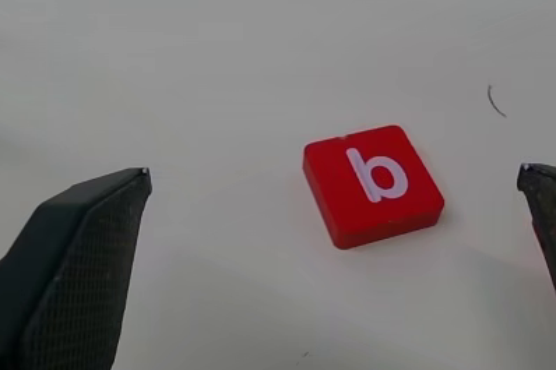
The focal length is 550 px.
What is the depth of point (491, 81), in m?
0.201
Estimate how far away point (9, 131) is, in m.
0.184
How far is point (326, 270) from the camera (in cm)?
15.4
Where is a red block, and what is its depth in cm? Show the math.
Location: (376, 193)
Endpoints: (316, 199), (425, 169)
Apparent span = sqrt((425 - 316)^2 + (199 - 169)^2) = 113 px
True span ≈ 3.2 cm
Depth = focal length * true span / apparent span = 550 * 3.2 / 113 = 15.6 cm
